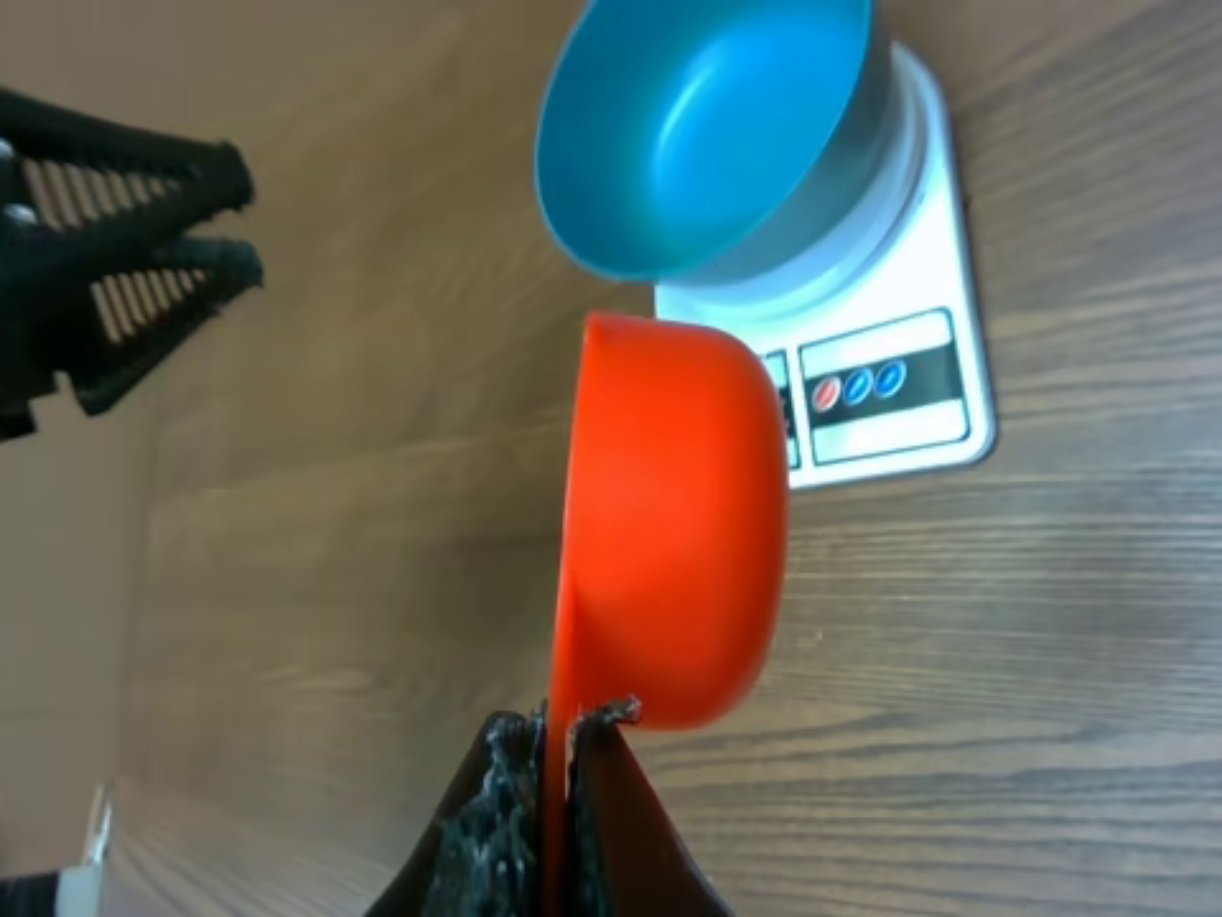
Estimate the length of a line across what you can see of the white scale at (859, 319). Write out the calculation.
True span: about 14.8 cm
Edges: (657, 295), (964, 249)
Apparent span = sqrt((964 - 657)^2 + (295 - 249)^2) = 310 px
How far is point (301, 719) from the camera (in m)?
0.632
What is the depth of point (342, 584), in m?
0.628
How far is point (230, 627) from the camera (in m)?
0.734
